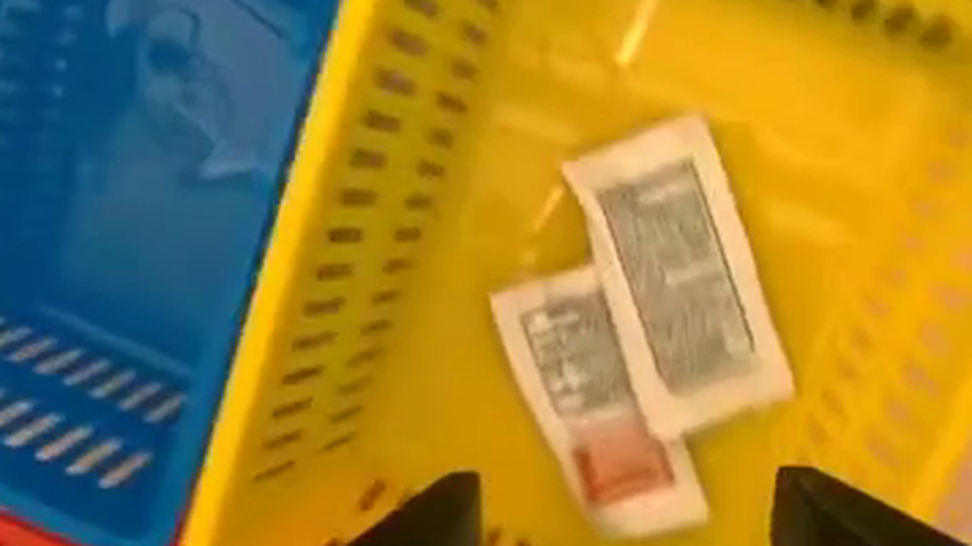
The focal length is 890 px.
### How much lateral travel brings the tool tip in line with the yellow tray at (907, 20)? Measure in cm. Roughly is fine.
6 centimeters right

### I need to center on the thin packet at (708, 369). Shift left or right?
right

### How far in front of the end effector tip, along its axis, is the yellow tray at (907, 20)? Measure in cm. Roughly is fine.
~7 centimeters

